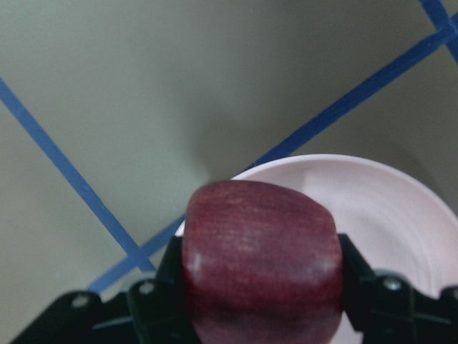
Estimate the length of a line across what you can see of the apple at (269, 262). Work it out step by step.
Actual size ≈ 6.1 cm
Opposite edges: (182, 262), (342, 262)
Size in the image = 342 − 182 = 160 px
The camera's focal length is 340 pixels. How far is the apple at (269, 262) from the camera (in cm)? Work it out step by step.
Distance from the camera = focal length × actual size / size in the image = 340 × 6.1 / 160 = 13.0 cm
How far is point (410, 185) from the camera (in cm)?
18.6
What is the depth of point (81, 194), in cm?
21.9
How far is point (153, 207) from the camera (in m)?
0.219
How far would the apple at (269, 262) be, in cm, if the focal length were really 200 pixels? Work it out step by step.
Distance from the camera = focal length × actual size / size in the image = 200 × 6.1 / 160 = 7.6 cm
